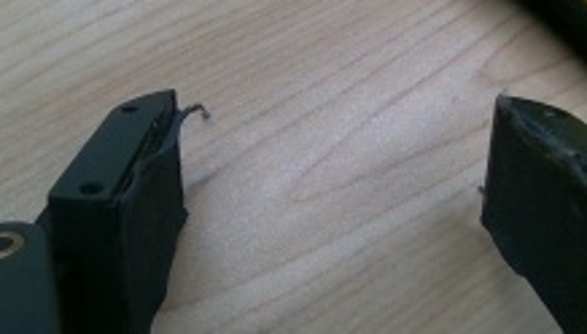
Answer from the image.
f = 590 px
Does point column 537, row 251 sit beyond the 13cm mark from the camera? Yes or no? No.
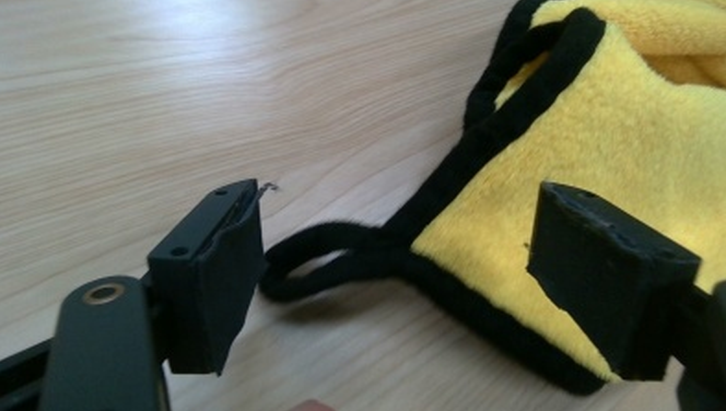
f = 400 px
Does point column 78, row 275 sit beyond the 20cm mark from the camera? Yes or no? No.
